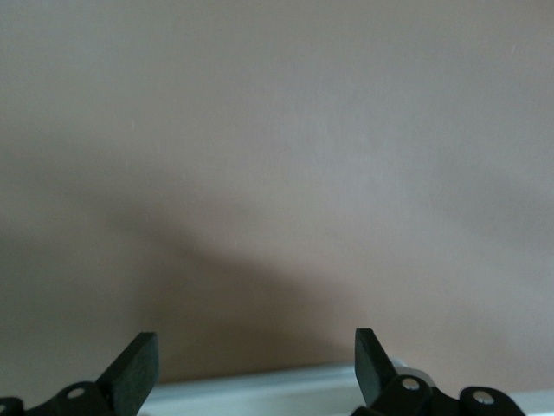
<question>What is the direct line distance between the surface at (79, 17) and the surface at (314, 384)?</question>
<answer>40.1 centimeters.</answer>
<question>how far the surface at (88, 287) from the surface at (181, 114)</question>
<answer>18.7 centimeters.</answer>
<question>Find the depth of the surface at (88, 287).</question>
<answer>32.1 centimeters.</answer>
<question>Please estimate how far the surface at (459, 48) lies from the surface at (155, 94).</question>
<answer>28.5 centimeters.</answer>
